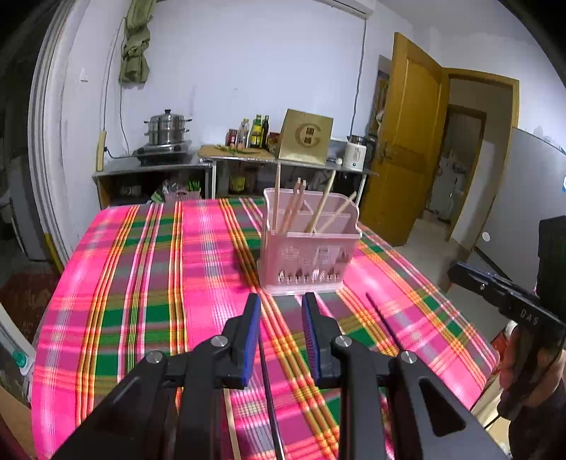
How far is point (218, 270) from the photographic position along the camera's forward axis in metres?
0.37

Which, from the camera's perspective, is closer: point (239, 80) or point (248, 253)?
point (248, 253)

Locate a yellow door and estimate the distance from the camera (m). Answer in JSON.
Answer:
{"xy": [407, 134], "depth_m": 1.364}

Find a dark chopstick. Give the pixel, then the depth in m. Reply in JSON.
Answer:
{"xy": [266, 377], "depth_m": 0.220}

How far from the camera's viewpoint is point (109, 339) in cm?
20.4

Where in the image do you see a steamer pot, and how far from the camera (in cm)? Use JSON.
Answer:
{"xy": [166, 127], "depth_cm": 101.2}

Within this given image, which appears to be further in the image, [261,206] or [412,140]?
[412,140]

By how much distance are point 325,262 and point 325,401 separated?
0.662 ft

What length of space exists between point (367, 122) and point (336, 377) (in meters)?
2.06

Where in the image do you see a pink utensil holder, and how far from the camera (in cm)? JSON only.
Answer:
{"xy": [308, 248], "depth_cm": 30.8}

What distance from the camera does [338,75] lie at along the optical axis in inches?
52.20

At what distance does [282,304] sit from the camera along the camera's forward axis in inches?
12.71

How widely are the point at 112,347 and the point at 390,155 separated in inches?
71.29

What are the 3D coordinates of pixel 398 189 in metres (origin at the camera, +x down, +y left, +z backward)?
(-0.460, -1.012, -1.629)

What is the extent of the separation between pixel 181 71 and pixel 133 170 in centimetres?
82.6

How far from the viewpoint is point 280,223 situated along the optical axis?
32.2 centimetres

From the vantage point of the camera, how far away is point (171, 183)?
44.55 inches

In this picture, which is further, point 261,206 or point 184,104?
point 184,104

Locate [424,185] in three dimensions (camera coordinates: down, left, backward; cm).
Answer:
(-56.7, -141.6, -173.3)

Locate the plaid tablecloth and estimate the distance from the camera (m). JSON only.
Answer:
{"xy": [148, 283], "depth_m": 0.308}

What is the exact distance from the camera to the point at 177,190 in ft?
3.67

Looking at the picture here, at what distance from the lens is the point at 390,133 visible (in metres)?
1.32
